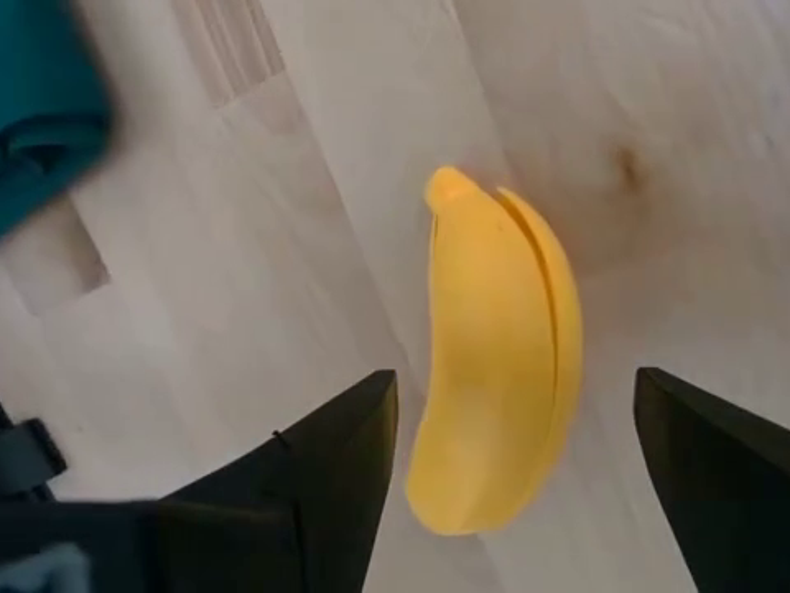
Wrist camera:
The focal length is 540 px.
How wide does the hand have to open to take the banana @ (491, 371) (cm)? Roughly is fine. 4 cm
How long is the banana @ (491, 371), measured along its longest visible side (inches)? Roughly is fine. 3 in
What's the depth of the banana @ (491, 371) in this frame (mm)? 123 mm
